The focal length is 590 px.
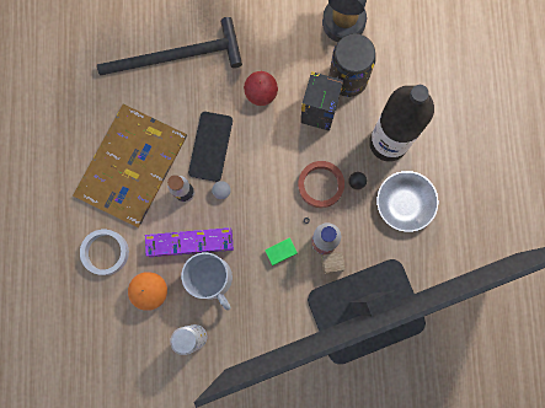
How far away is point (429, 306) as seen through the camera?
766 millimetres

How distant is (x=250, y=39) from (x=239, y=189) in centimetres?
34.7

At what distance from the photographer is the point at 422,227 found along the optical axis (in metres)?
1.239

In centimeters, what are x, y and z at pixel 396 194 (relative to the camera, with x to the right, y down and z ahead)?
(27.3, -2.0, 127.9)

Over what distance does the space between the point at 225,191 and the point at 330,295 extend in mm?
316

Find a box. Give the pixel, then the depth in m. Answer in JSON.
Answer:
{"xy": [320, 101], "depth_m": 1.189}

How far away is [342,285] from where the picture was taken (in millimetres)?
1243

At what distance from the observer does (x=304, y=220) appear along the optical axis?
4.172 feet

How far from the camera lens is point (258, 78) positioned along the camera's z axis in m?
1.265

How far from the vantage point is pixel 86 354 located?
1243 mm

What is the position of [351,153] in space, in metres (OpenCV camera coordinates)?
(0.175, -0.113, 1.301)

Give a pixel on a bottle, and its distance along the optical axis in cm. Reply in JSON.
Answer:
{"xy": [326, 239], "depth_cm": 111.7}

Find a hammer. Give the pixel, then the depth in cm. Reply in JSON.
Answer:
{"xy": [181, 53], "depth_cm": 132.5}

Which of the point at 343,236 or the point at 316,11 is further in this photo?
the point at 316,11

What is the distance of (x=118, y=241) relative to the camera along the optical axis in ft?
4.125

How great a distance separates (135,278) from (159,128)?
0.336 m

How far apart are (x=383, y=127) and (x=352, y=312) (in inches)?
15.57

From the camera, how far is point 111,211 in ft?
4.207

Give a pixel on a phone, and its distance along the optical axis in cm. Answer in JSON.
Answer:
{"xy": [210, 146], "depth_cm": 130.3}
